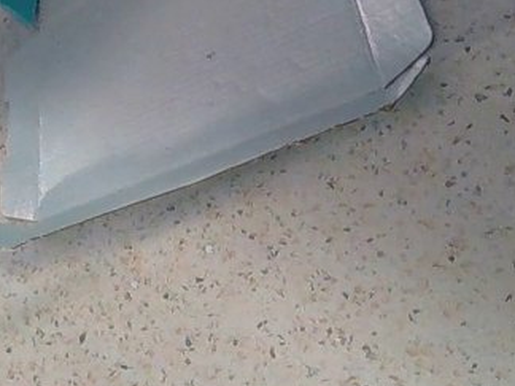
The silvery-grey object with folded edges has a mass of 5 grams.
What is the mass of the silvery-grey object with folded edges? 5 grams
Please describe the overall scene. A silvery-grey, flat object with folded edges occupies the upper left of the view and rests on a cream-coloured surface covered in small flecks. A small piece of something teal is visible in the top left corner. The remainder of the surface is clear.
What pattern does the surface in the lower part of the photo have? Small, scattered dark and tan speckles
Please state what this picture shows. A flat, silvery-grey object with folded edges, resembling a carton or packet, lies on a pale speckled surface.
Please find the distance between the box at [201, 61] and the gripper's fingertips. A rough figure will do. ~9 inches.
